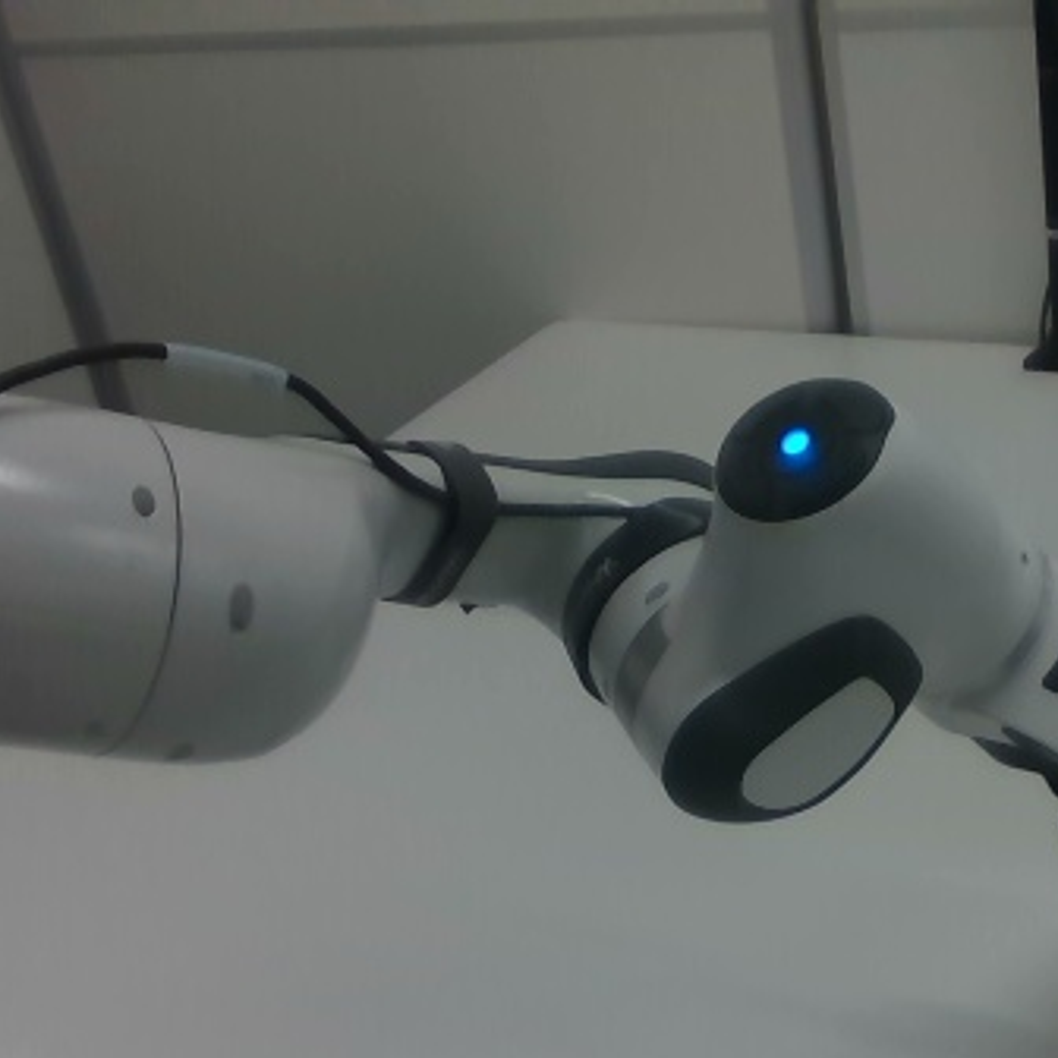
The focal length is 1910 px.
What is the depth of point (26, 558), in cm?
54.6
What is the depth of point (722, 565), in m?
0.722
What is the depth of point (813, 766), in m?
0.753
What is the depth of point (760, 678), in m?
0.727
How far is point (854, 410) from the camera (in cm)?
70.9
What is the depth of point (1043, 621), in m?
0.791
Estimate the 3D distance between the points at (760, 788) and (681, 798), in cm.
3.3
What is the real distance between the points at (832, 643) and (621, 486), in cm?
13.1
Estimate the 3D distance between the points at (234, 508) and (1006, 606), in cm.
31.9
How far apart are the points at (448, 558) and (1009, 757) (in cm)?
27.0
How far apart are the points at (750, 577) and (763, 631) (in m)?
0.021
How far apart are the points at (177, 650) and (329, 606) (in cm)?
5.1
